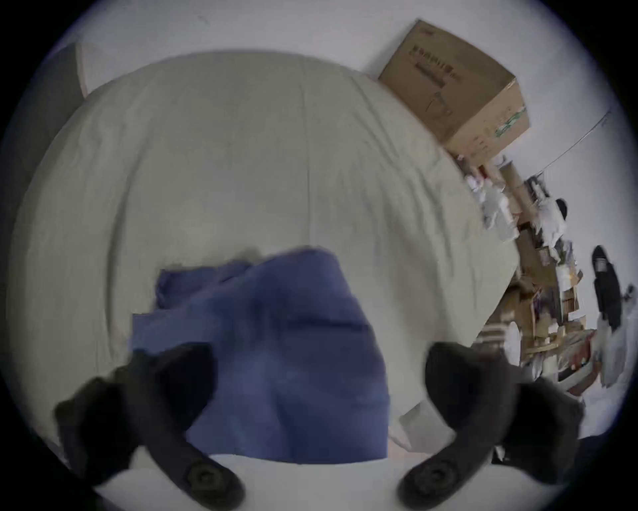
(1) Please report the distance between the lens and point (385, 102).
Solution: approximately 499 millimetres
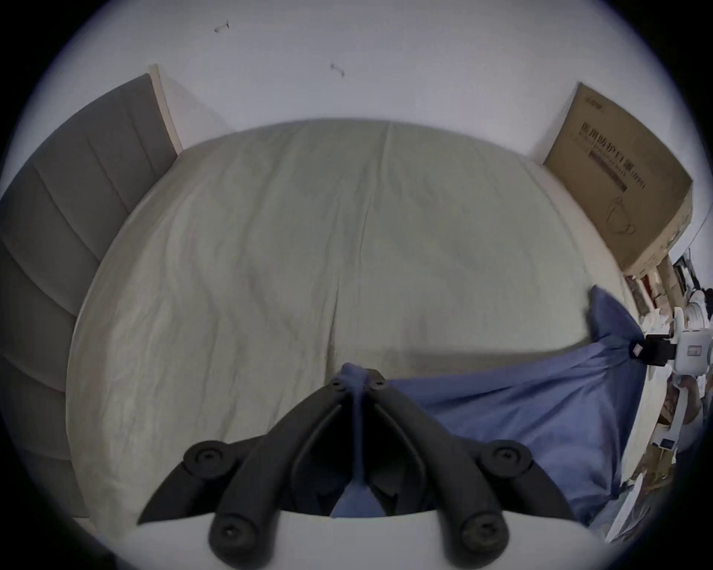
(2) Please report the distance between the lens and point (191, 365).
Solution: approximately 172 millimetres
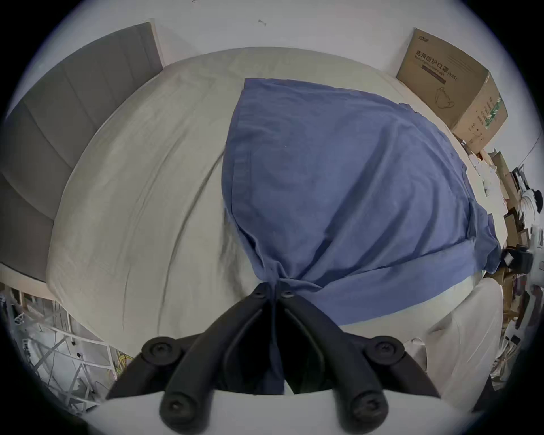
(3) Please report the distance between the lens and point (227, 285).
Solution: approximately 130 millimetres
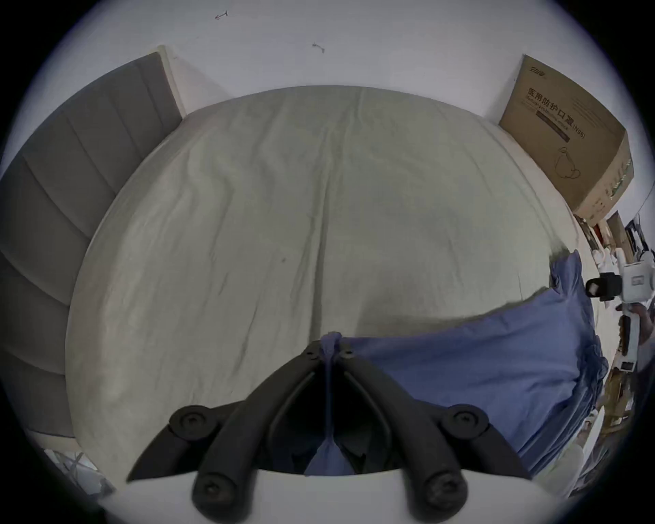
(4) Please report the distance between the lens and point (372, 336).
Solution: approximately 155 millimetres
